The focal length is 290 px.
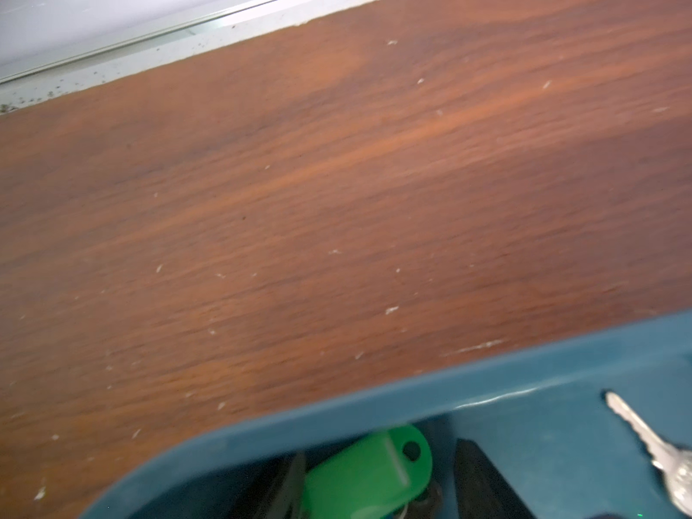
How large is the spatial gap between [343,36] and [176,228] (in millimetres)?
115

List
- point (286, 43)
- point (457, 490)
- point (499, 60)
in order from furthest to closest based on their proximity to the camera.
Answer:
1. point (286, 43)
2. point (499, 60)
3. point (457, 490)

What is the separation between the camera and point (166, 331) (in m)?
0.124

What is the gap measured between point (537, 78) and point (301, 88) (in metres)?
0.106

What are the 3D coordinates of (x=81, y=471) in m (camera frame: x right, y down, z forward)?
(-0.100, 0.075, 0.115)

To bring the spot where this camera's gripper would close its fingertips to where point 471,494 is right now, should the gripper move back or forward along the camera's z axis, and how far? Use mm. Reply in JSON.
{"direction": "back", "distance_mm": 22}

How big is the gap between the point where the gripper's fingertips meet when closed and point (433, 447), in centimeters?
2.1

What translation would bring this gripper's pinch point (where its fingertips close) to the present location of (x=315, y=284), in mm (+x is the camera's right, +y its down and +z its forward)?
(-21, -47, 28)

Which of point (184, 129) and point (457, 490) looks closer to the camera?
point (457, 490)

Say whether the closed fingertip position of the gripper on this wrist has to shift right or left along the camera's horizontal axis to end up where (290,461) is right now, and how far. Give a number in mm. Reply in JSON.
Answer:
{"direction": "left", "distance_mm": 24}

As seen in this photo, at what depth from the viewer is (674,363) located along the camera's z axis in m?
0.087

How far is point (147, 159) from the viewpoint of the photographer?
0.486 ft

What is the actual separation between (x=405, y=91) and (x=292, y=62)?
5.7 centimetres

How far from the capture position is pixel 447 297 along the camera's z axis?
10.9 cm

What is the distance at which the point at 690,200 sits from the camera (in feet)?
0.336

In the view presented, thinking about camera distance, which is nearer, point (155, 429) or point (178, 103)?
point (155, 429)

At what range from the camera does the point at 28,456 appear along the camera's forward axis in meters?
0.120

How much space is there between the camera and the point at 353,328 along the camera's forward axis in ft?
0.366

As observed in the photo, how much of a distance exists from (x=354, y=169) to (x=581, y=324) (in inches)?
4.15

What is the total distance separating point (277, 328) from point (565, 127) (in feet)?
0.468

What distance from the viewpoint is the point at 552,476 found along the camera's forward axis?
0.085 m

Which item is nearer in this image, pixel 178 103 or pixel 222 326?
pixel 222 326

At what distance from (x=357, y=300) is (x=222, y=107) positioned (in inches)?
4.30

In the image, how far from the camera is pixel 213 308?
0.123m

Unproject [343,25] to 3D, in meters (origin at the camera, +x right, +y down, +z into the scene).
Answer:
(0.000, -0.106, 0.150)

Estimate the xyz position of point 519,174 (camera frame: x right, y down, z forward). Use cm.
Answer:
(7.2, -3.2, 11.7)

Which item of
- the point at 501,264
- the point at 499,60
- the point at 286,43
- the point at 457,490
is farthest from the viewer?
the point at 286,43
